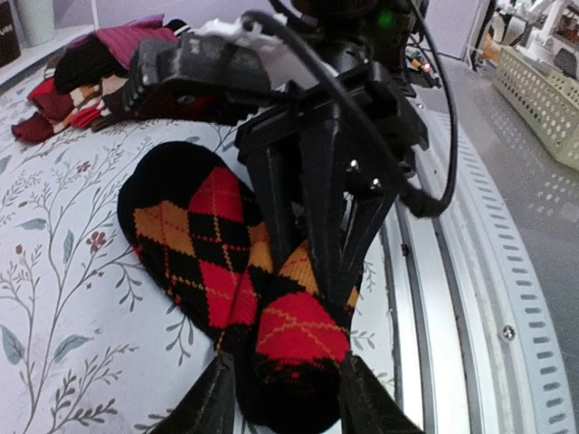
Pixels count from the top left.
Looking at this photo, what's the depth of pixel (330, 225), in centimeters?
=> 13.0cm
Where along the depth axis is pixel (87, 418), counting from the camera, in centimeters?
=> 10.3cm
the depth at pixel (473, 247), in centimeters?
=> 19.4cm
